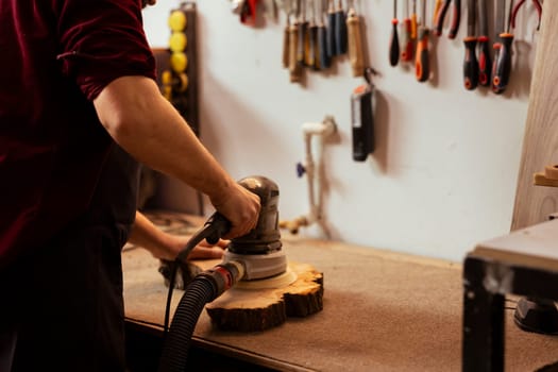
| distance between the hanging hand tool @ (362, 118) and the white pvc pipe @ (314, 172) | 0.27 m. |
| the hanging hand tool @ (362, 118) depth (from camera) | 2.56 m. |
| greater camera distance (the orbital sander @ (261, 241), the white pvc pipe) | The white pvc pipe. |
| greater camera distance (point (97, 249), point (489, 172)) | Point (489, 172). |
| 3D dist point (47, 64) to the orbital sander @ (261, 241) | 0.56 m. |
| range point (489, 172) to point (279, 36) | 0.67 m. |
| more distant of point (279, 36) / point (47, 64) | Point (279, 36). |
